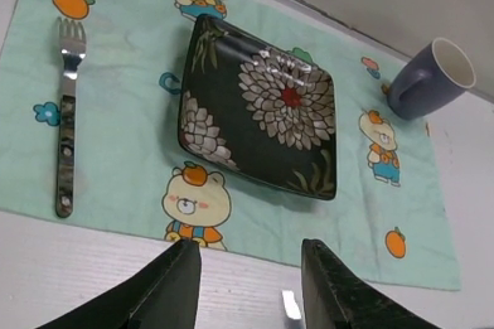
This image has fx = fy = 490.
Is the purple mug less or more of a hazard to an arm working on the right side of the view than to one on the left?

More.

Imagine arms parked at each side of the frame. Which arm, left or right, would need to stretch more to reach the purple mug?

Left.

